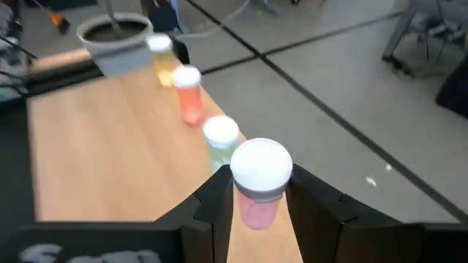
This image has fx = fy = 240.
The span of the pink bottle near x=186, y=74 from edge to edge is 2.3 centimetres.
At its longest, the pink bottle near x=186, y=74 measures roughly 6.5 centimetres.
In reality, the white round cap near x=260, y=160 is 2.6 centimetres wide.
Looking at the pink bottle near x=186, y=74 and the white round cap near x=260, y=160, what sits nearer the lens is the white round cap.
